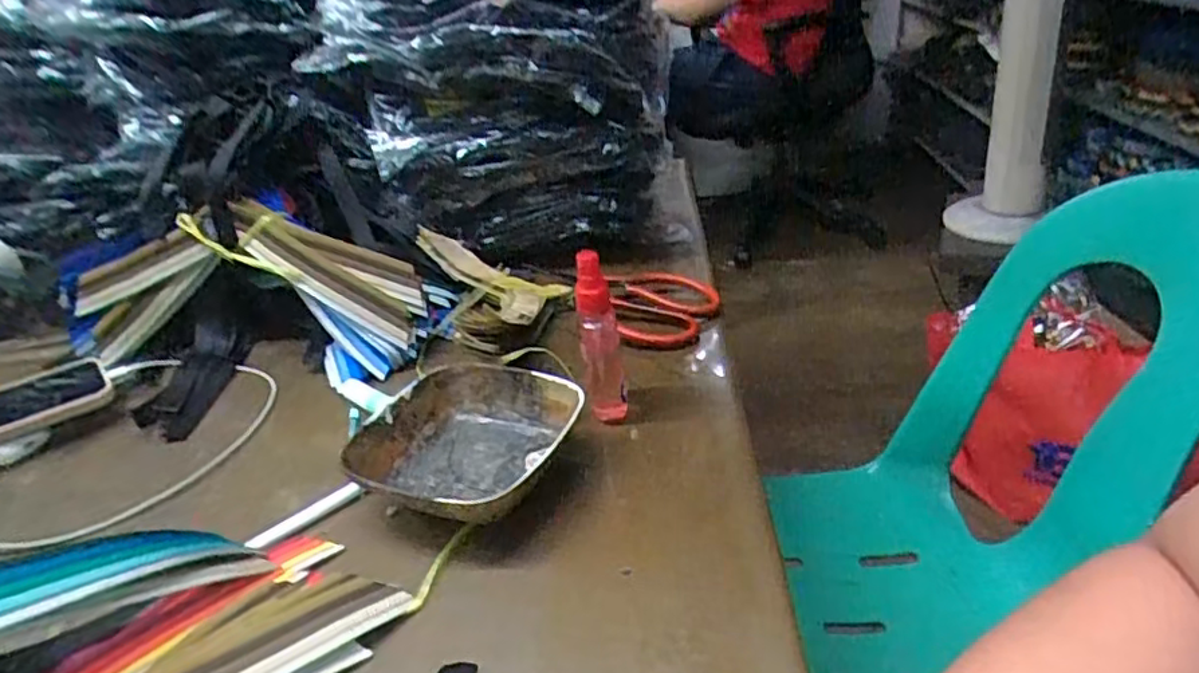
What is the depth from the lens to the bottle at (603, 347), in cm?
48.9
